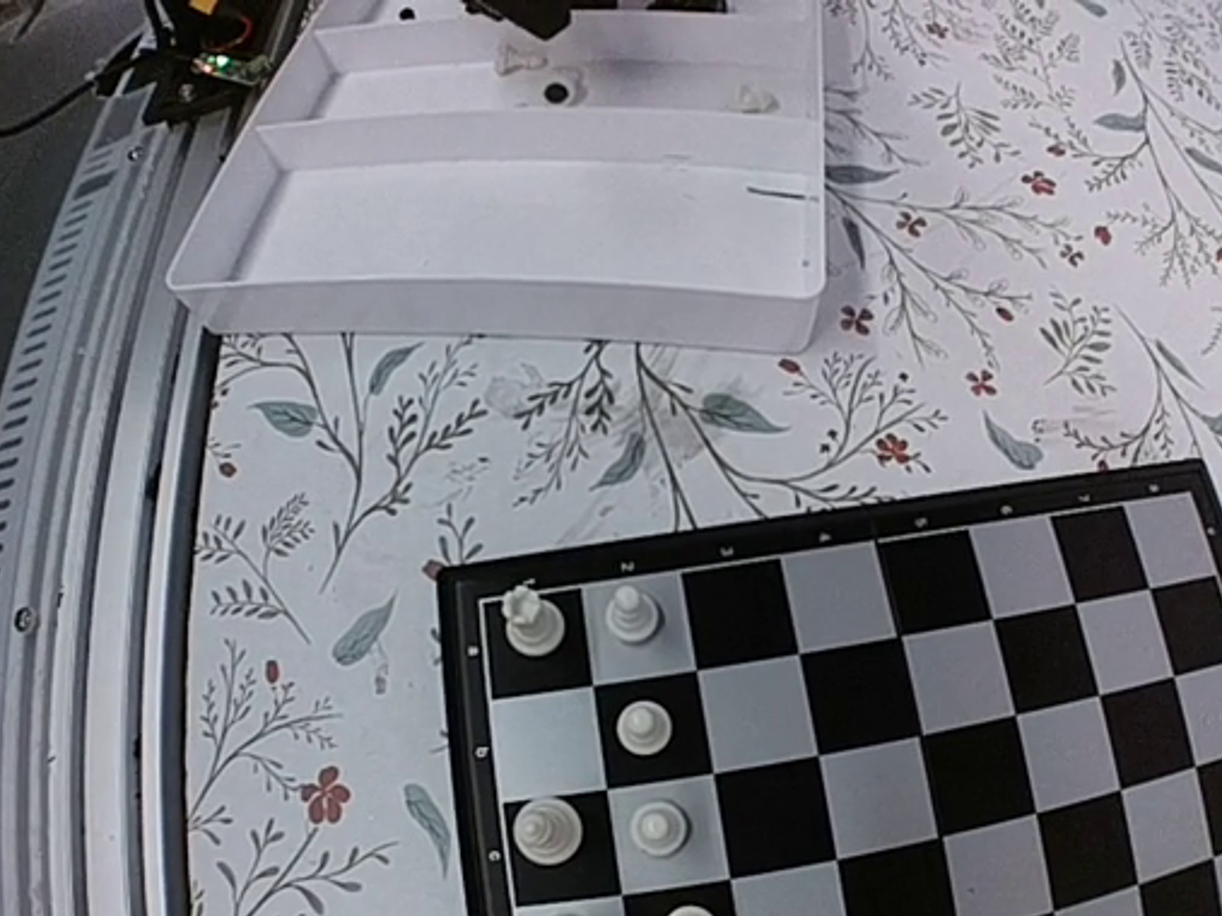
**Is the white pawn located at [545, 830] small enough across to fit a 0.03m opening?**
yep

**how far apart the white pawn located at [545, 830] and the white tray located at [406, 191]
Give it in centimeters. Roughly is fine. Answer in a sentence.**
The Euclidean distance from the white pawn located at [545, 830] to the white tray located at [406, 191] measures 28cm.

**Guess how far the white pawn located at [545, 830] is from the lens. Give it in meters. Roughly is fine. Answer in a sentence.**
The range from the camera to the white pawn located at [545, 830] is 0.22m.

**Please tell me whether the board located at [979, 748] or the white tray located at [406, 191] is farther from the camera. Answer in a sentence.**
Of the two, the board located at [979, 748] and the white tray located at [406, 191], the farther is the white tray.

